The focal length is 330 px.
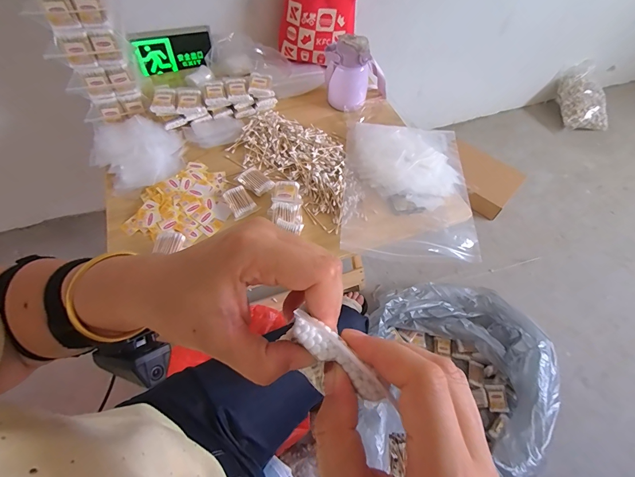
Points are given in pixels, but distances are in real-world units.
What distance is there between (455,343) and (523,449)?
0.985ft

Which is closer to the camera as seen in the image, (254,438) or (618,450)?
(254,438)

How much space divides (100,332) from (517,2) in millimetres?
1611

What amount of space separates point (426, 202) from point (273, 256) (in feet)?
2.048

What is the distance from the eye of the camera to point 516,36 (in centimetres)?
132.6

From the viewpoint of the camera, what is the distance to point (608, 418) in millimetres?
1004

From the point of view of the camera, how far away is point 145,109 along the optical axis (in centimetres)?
83.7

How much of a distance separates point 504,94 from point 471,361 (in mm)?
1289

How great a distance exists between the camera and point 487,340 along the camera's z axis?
995mm

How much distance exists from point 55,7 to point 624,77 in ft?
8.590

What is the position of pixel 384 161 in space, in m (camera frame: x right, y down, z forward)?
(0.153, -0.175, 0.754)

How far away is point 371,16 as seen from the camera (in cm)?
115.4

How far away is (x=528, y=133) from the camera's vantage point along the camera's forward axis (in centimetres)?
165.2

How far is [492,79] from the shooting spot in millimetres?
1486

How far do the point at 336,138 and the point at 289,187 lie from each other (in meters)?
0.224

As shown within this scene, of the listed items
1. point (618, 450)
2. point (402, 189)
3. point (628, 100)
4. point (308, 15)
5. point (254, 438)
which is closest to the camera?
point (254, 438)

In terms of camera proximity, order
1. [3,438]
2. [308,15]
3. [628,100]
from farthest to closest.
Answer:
[628,100]
[308,15]
[3,438]

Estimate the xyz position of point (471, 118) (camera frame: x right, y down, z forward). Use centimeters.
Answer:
(77.5, -60.0, 166.4)

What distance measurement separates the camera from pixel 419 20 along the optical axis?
3.935ft

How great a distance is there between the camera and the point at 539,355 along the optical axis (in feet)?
2.931

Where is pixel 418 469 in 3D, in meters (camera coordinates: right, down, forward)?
(0.038, 0.088, 0.126)

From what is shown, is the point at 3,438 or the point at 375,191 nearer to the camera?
the point at 3,438

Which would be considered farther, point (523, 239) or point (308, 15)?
point (523, 239)
